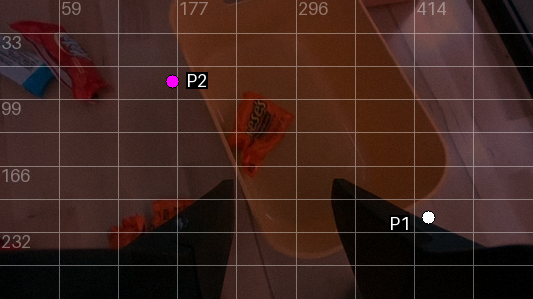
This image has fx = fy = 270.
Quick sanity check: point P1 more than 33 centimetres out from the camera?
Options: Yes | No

No

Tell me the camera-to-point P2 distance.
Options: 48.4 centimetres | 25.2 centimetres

25.2 centimetres

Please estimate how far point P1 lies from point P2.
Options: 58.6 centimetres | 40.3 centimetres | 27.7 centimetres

27.7 centimetres

